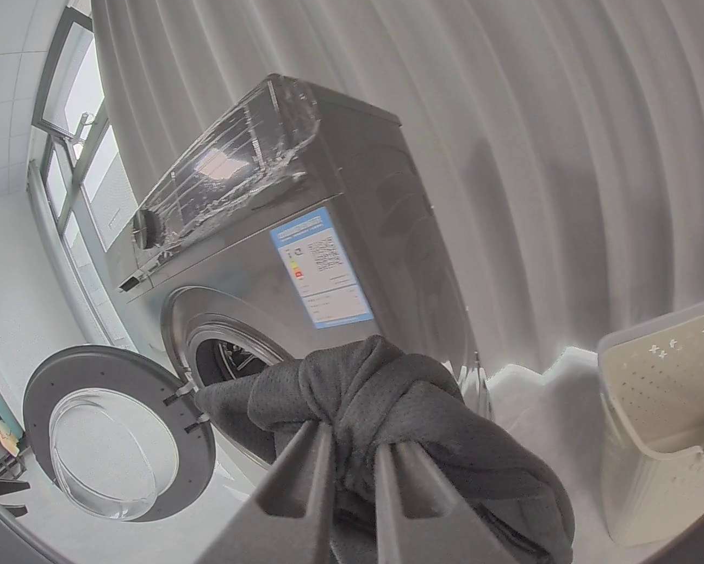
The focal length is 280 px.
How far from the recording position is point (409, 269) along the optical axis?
0.340 meters

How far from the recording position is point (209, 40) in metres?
0.680

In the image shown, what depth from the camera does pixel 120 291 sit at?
496 mm

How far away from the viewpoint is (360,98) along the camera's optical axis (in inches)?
25.14

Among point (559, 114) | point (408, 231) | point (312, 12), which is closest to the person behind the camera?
point (408, 231)

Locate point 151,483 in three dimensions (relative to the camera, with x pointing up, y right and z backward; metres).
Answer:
(-0.404, -0.387, -0.410)

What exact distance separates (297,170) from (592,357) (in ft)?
3.265

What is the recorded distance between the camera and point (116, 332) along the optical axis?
2519 mm

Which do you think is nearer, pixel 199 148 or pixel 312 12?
pixel 199 148

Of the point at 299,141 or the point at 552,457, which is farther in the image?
the point at 552,457

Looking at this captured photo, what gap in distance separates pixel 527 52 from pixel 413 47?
0.286 m

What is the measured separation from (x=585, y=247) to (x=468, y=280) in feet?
1.105

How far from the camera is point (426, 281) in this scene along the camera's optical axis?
392 millimetres

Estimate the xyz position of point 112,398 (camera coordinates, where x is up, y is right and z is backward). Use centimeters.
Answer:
(-24.2, -47.6, -43.5)

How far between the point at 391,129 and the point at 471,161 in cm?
31.2

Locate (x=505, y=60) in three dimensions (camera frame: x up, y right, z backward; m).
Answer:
(0.547, 0.390, -0.530)

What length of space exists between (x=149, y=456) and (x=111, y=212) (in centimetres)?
237.5

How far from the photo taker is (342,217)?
23.7 centimetres

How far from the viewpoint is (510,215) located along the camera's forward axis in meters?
0.626

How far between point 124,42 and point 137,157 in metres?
0.602

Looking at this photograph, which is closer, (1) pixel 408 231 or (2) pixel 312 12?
(1) pixel 408 231

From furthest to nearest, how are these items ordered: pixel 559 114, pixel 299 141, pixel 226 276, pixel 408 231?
pixel 559 114 > pixel 408 231 > pixel 226 276 > pixel 299 141

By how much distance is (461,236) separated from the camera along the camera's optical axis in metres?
0.743
